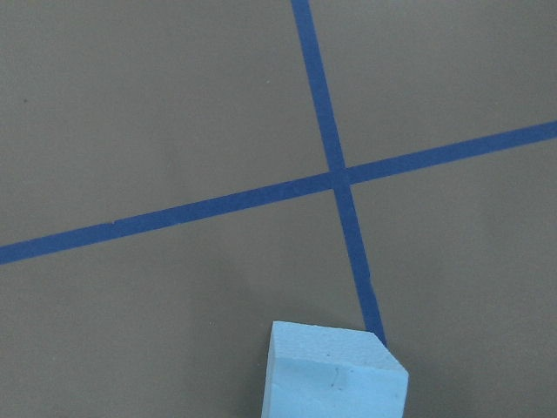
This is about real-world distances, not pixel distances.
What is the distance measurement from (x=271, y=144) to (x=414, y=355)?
14.9 cm

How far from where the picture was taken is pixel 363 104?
235 millimetres

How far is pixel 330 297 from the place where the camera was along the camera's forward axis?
233mm

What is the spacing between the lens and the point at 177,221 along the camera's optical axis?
23.0 cm

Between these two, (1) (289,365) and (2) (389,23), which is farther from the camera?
(2) (389,23)

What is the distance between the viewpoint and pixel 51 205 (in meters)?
0.227

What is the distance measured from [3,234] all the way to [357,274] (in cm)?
20.2

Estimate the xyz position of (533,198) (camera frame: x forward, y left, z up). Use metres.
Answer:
(0.239, -0.152, 0.008)

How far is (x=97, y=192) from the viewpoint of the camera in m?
0.228

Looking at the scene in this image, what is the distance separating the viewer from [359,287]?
234mm

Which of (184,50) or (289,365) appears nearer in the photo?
(289,365)

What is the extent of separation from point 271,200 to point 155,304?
0.088 m

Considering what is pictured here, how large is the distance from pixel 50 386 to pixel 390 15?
0.944 ft

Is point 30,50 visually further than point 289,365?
Yes

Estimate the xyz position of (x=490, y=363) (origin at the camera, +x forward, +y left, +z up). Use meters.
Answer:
(0.237, -0.125, -0.090)

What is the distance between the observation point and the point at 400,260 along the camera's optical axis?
23.5cm

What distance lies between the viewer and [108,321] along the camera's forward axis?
0.747ft

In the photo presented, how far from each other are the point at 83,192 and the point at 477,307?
237mm

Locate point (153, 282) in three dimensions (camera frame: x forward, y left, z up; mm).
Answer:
(229, 71, -41)

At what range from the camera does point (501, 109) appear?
0.239 m
